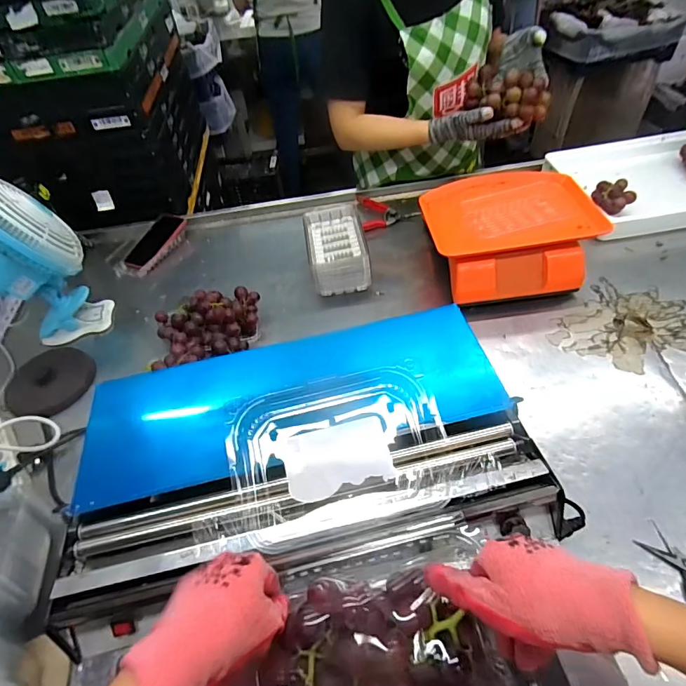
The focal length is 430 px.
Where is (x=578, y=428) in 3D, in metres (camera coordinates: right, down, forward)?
(0.350, 0.128, 0.633)

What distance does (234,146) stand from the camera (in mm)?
2090

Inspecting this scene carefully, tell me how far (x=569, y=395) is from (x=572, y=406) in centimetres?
2.0

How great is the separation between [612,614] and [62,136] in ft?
3.767

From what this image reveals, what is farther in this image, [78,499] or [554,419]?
[554,419]

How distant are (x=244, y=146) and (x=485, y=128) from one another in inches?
65.38

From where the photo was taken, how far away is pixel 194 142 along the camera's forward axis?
1255mm

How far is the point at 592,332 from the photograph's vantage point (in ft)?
2.441

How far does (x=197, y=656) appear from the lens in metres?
0.256

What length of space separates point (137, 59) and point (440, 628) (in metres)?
1.144

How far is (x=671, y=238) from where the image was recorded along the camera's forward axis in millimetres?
923

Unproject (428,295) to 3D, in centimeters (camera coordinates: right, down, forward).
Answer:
(16.7, -9.3, 83.6)

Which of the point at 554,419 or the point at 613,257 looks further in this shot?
the point at 613,257

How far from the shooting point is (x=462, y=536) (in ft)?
1.218

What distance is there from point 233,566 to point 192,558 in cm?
11.2

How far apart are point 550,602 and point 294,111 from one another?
92.25 inches

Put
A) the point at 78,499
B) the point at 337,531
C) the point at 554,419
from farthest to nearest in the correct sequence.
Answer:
the point at 554,419 > the point at 78,499 > the point at 337,531

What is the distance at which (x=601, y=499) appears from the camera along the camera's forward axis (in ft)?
1.853

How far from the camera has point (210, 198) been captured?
4.484ft

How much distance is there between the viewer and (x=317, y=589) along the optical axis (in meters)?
0.348

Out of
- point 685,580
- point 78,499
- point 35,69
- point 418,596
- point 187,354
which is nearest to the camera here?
point 418,596

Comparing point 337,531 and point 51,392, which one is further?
point 51,392

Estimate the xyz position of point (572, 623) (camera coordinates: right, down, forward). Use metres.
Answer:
(0.135, 0.164, 0.250)
